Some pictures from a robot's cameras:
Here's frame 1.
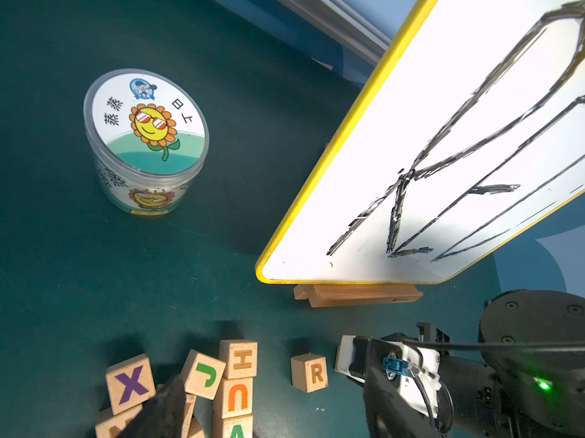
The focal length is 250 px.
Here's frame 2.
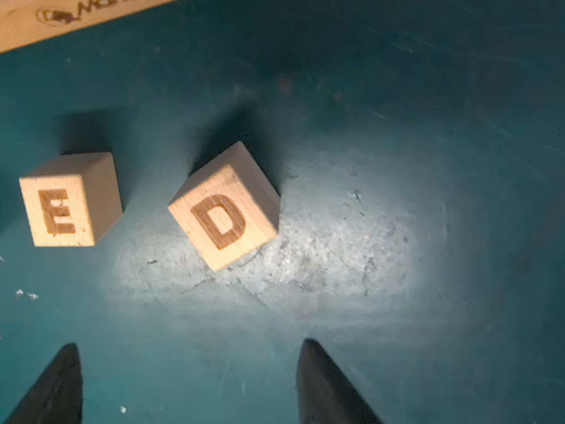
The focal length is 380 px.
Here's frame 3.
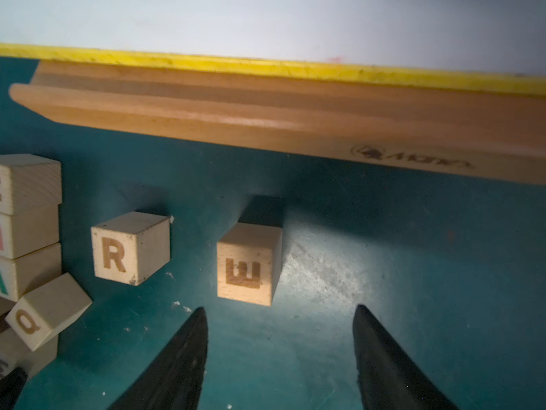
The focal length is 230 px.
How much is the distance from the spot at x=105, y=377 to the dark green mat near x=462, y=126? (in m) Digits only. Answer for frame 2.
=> 0.203
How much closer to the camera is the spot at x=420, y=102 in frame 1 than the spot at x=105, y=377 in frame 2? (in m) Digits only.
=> 0.061
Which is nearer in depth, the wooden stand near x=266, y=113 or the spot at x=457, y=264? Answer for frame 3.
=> wooden stand near x=266, y=113
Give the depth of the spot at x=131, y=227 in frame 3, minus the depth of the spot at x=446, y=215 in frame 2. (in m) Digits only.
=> -0.035
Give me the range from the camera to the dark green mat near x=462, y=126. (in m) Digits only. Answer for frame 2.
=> 0.158
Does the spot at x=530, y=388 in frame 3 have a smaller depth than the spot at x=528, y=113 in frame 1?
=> Yep.
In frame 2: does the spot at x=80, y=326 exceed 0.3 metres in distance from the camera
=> Nope.
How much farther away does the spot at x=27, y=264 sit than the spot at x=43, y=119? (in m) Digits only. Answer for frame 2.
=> 0.027
